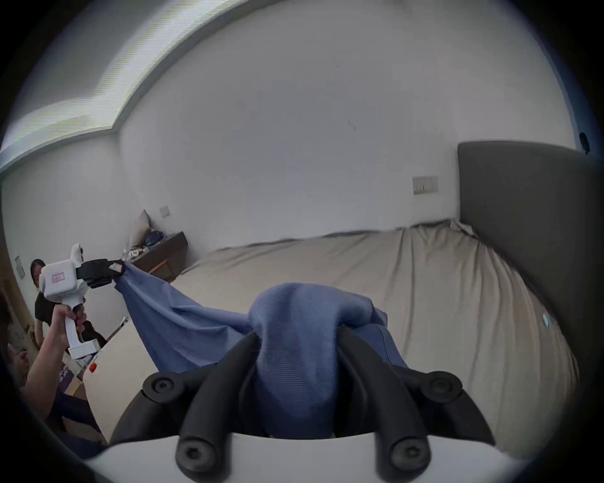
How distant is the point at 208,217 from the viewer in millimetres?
1358

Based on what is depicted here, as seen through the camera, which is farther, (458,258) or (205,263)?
(205,263)

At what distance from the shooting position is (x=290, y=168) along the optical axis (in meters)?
1.049

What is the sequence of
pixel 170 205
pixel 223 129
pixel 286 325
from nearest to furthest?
pixel 286 325 → pixel 223 129 → pixel 170 205

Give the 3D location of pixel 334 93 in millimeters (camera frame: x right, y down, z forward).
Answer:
(188, -846, 781)

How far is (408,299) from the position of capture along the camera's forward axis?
0.515 metres

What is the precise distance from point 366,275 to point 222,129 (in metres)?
1.275

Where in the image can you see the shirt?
[297,333]

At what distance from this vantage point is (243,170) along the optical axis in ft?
3.672

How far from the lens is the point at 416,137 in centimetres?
77.7

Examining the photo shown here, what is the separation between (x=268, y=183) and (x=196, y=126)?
776 millimetres

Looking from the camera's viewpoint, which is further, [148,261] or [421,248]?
[148,261]

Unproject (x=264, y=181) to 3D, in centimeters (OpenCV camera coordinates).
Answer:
(-24.9, -39.7, 112.5)

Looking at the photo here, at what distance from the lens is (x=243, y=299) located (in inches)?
29.25

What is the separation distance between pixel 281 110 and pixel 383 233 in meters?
0.972

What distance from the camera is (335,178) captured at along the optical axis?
1012mm

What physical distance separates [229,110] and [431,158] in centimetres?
132.2

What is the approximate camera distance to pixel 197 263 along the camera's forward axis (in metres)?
1.288
